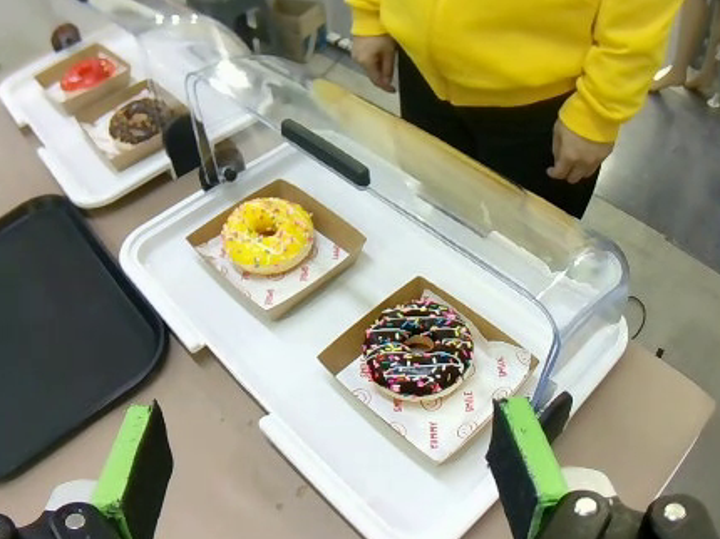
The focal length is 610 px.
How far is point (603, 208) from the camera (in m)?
1.811
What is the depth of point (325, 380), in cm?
51.5
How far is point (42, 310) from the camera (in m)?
0.590
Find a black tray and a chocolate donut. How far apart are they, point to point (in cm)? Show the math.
Black tray: at (34, 335), depth ≈ 56.5 cm
Chocolate donut: at (417, 345), depth ≈ 49.3 cm
Gap in the image plane ≈ 39.3 cm
Depth gap = 56.5 - 49.3 = 7.2 cm
Straight-line distance = √(gap in the image plane² + depth gap²) = √(39.3² + 7.2²) = 40.0 cm
